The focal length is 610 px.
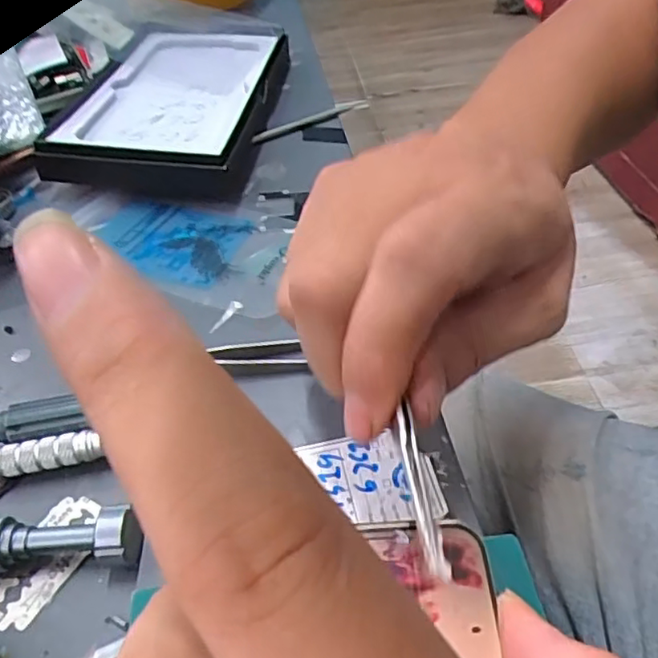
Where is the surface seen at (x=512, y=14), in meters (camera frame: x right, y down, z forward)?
(0.732, -1.258, 2.426)

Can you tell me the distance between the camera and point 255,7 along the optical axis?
0.518 meters

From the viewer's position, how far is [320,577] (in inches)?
2.53

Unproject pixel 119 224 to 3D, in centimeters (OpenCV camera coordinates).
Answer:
(-10.5, -5.3, 30.6)

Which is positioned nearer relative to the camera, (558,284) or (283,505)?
(283,505)

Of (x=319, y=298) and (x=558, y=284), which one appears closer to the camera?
(x=319, y=298)

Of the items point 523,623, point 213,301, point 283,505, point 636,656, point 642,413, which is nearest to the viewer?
point 283,505

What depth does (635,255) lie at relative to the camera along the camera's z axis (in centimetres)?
131.5

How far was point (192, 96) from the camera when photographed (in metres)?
0.366

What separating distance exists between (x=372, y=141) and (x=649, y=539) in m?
1.711

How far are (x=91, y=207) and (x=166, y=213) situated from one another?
0.040 meters

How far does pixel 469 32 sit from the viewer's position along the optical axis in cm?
252.6

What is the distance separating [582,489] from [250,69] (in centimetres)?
35.9

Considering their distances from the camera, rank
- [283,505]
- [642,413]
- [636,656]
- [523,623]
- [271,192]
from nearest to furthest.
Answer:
[283,505]
[523,623]
[271,192]
[636,656]
[642,413]

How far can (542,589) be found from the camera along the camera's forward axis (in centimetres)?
42.7

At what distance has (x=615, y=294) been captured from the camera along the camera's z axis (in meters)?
1.226

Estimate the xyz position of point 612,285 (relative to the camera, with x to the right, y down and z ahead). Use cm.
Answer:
(58.2, -9.0, 124.7)

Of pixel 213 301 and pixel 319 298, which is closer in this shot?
pixel 319 298

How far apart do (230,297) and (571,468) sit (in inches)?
11.49

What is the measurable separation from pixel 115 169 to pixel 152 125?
1.83 inches

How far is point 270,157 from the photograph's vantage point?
34.6cm

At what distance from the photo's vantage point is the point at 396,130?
2.005 meters
